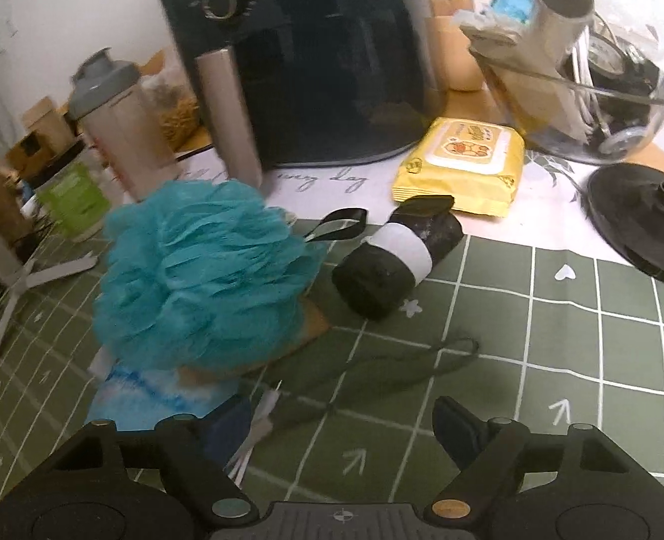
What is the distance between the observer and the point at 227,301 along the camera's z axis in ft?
0.539

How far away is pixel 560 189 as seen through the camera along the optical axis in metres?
0.273

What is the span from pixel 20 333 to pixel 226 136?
0.332 m

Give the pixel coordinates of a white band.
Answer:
(405, 247)

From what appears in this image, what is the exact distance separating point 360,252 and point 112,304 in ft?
0.462

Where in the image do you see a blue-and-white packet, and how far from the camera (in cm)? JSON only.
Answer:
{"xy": [148, 399], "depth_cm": 20.0}

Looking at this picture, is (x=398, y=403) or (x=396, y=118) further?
(x=396, y=118)

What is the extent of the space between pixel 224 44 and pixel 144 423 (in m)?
0.297

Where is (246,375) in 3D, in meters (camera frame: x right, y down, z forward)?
(-0.052, 0.063, 0.217)

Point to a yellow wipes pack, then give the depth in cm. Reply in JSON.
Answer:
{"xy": [462, 169], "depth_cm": 25.5}

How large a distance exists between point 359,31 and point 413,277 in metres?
0.207

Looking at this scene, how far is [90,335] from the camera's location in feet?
0.927

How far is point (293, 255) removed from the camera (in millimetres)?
191

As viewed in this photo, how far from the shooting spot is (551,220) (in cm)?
25.0

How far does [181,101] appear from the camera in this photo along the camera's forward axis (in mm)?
568

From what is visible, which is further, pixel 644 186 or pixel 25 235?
pixel 25 235

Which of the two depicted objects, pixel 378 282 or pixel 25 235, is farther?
pixel 25 235

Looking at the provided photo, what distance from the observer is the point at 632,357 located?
0.527ft

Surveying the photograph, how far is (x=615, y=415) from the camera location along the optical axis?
14.2cm

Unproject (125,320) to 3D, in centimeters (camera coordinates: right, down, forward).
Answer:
(-9.9, 2.2, 15.9)
